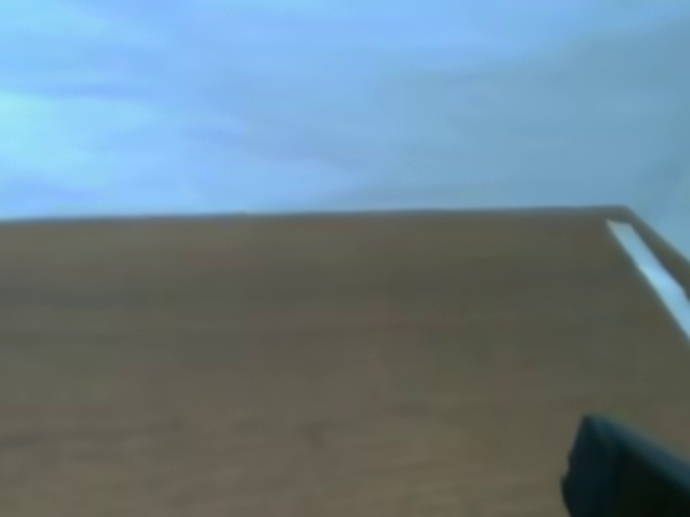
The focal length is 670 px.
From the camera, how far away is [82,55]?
530mm

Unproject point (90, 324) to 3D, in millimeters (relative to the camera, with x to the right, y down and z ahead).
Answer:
(-199, 52, 499)

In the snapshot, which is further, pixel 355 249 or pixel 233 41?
pixel 355 249

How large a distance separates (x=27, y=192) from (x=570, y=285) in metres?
0.511

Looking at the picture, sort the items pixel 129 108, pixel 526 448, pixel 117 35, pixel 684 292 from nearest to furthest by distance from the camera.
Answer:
pixel 526 448 → pixel 117 35 → pixel 129 108 → pixel 684 292

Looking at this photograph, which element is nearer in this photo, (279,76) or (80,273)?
(80,273)

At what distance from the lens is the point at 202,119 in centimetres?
59.4

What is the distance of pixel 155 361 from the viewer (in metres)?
0.478

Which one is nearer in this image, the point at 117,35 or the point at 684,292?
the point at 117,35

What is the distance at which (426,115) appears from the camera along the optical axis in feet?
2.161

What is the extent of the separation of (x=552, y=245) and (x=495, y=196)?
0.257 feet

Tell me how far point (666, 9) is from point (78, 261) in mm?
586

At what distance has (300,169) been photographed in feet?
2.148

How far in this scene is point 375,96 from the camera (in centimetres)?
63.1

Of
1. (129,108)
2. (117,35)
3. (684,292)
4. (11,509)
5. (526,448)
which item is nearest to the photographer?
(11,509)

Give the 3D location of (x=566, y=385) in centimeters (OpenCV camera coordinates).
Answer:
(16.4, 9.6, 53.5)

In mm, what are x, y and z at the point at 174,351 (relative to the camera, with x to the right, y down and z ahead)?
(-129, 70, 492)

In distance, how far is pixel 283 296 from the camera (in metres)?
0.568

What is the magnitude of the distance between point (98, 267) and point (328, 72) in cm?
26.9

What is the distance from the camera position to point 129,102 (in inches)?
22.24

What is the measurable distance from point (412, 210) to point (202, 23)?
296mm

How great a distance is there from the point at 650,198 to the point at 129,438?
2.097 feet

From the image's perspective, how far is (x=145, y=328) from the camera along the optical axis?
0.505 m
